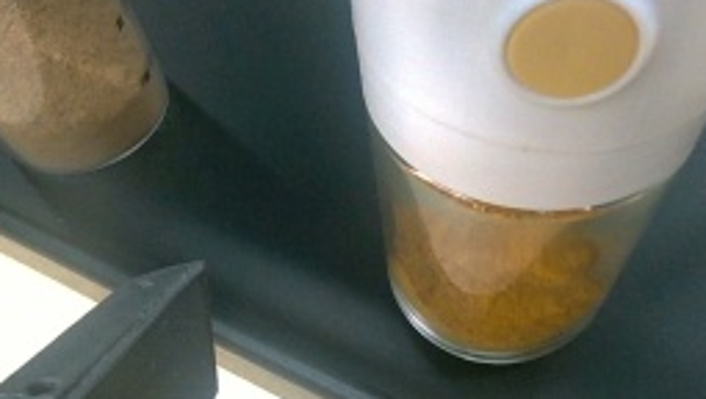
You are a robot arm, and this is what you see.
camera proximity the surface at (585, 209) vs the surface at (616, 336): surface at (585, 209)
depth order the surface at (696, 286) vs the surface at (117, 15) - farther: surface at (117, 15)
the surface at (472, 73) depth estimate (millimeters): 72
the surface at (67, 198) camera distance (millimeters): 196
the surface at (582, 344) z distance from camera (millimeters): 149
